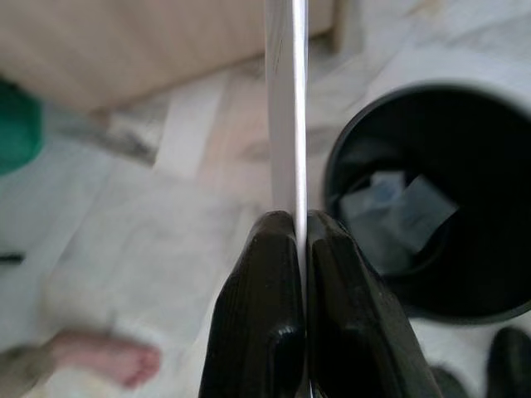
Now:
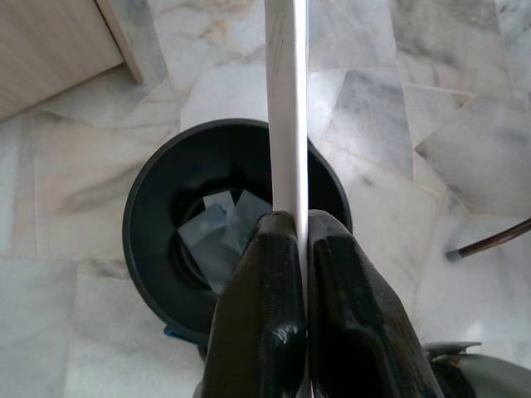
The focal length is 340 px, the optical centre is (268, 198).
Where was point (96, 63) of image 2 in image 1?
[310, 25]
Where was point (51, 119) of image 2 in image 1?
[251, 76]
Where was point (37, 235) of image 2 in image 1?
[218, 172]
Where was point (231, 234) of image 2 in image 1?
[394, 217]
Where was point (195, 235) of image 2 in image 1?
[356, 209]
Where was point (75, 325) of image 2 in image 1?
[228, 259]
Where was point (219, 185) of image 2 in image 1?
[392, 164]
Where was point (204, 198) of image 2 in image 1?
[374, 174]
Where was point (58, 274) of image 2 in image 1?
[225, 211]
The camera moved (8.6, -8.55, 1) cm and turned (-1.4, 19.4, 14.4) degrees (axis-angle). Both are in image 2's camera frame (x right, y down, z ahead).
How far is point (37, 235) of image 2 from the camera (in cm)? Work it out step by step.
Same point in image 1: (218, 172)
Lens distortion: small
With the camera's turn undone = (218, 172) rotated by (1.4, -19.4, -14.4) degrees = (83, 191)
Parallax in x = 83 - 37 = 46 px
Pixels from centre = 83 - 268 = -185 px
Depth = (focal length * move right - pixels from centre * move ahead) / parallax = (340 * 8.6 - (-185) * 1) / 46 = (2924 - (-185)) / 46 = 3109 / 46 = 67.6 cm
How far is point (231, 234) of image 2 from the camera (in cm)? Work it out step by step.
Same point in image 1: (394, 217)
Lens distortion: small
With the camera's turn undone = (394, 217) rotated by (1.4, -19.4, -14.4) degrees = (274, 192)
Parallax in x = 274 - 231 = 43 px
Pixels from centre = 274 - 268 = 6 px
Depth = (focal length * move right - pixels from centre * move ahead) / parallax = (340 * 8.6 - 6 * 1) / 43 = (2924 - 6) / 43 = 2918 / 43 = 67.9 cm
